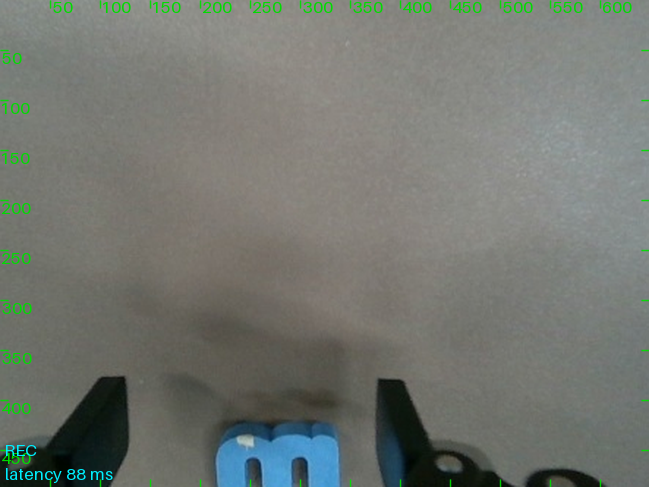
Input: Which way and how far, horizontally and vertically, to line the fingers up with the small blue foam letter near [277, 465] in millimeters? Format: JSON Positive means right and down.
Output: {"right_mm": 8, "down_mm": 12}
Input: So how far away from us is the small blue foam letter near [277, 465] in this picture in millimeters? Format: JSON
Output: {"value_mm": 163}
